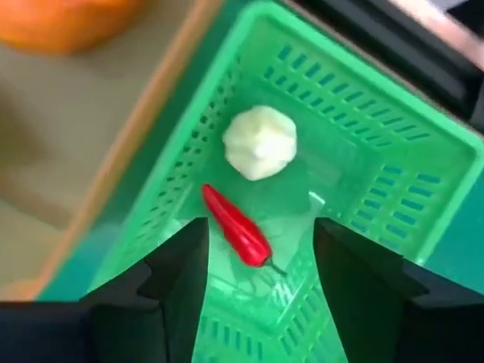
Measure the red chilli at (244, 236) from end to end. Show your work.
True size ≈ 5.4 cm
Edge pixels: (207, 185), (266, 265)
Apparent size = √((266 - 207)² + (265 - 185)²) = 99 px
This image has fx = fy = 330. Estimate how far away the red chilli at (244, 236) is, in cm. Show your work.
Depth = focal length · true size / apparent size = 330 · 5.4 / 99 = 18.0 cm
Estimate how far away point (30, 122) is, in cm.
17.0
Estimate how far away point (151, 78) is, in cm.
17.2
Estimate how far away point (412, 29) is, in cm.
16.6
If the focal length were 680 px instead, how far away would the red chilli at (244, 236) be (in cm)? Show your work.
Depth = focal length · true size / apparent size = 680 · 5.4 / 99 = 37.1 cm
